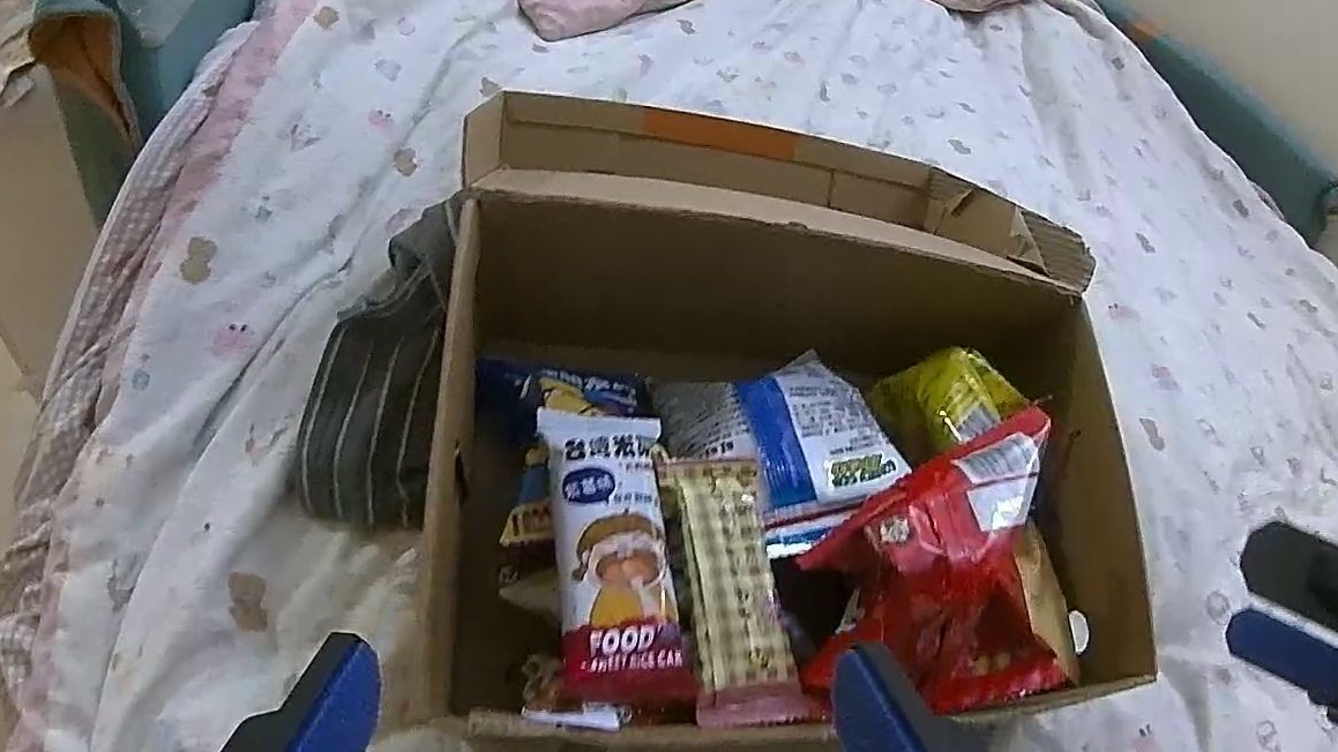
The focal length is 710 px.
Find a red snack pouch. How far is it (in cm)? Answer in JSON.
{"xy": [621, 639], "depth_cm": 21.4}
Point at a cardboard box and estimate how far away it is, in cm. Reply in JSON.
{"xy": [659, 243], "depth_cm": 26.7}
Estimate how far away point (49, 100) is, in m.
0.45
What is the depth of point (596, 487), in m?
0.23
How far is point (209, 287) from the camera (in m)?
0.34
